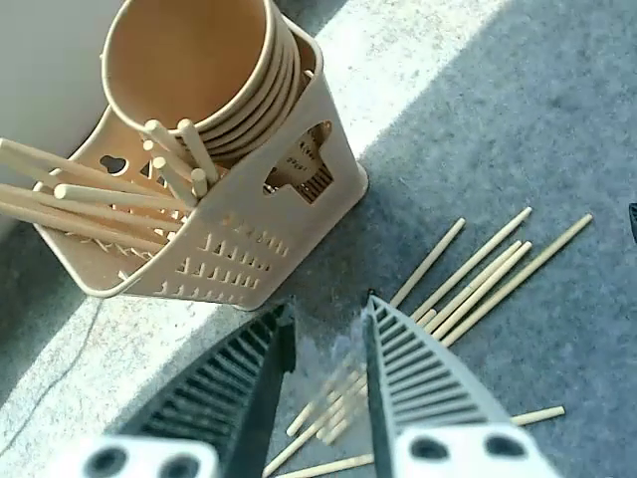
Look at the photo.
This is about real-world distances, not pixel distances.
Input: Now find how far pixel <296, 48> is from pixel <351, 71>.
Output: distance from pixel <351, 71> to pixel <296, 48> is roughly 184 mm
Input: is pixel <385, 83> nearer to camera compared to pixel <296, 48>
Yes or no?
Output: No.
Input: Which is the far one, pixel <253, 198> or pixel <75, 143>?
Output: Comparing how far pixel <253, 198> and pixel <75, 143> are from the camera, the farther is pixel <75, 143>.
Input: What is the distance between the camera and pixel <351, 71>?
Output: Along the camera's viewing axis, pixel <351, 71> is 364 mm out.
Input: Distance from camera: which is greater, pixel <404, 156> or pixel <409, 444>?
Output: In terms of distance to the camera, between pixel <404, 156> and pixel <409, 444> the larger belongs to pixel <404, 156>.
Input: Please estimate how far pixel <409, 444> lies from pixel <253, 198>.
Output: The distance separating pixel <409, 444> and pixel <253, 198> is roughly 166 mm.
